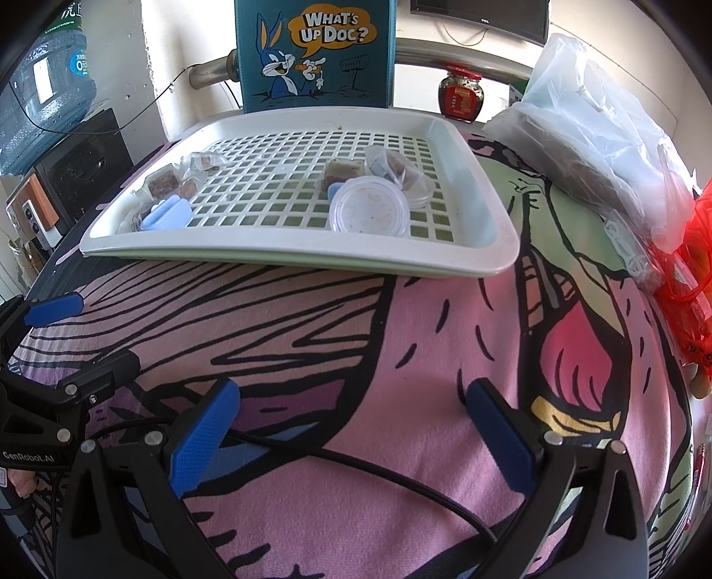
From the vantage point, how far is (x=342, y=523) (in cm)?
7.9

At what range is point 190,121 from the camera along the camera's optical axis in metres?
0.425

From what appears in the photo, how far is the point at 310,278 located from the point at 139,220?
0.143 meters

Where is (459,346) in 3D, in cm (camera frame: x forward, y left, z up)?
(12.5, -5.2, -2.3)

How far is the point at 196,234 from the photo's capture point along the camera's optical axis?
0.394ft

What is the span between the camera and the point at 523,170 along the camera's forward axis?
0.252 metres

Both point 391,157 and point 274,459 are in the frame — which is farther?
point 391,157

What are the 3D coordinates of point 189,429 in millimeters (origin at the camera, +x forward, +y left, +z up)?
(66, 50, -39)

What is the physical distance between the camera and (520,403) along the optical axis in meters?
0.104

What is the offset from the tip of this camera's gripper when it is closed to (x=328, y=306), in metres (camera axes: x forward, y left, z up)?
(0.012, 0.014, 0.033)

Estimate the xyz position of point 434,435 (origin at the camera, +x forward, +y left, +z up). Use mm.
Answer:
(100, -34, -56)

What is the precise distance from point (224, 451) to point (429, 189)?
0.636ft

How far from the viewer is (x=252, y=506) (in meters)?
0.081

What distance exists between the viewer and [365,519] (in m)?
0.080

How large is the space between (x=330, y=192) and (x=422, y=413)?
0.435 ft

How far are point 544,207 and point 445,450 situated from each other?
0.237m

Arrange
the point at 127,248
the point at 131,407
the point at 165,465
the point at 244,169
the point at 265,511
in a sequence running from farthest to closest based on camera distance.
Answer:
the point at 244,169
the point at 127,248
the point at 131,407
the point at 265,511
the point at 165,465

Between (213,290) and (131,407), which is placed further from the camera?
(213,290)

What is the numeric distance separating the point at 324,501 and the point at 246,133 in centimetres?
37.1

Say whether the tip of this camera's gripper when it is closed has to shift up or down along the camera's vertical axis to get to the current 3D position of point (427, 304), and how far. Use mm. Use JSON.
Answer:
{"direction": "up", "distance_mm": 34}

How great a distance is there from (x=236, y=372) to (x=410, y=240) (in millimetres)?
101

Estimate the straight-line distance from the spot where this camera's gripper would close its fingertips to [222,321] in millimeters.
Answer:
75

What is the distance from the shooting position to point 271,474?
0.091 metres

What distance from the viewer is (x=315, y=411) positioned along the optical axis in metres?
0.108

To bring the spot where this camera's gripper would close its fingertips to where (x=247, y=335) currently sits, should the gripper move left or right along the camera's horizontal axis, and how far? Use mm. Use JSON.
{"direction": "left", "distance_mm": 54}

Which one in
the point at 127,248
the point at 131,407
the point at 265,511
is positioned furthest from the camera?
the point at 127,248

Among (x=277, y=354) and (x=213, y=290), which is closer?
(x=277, y=354)
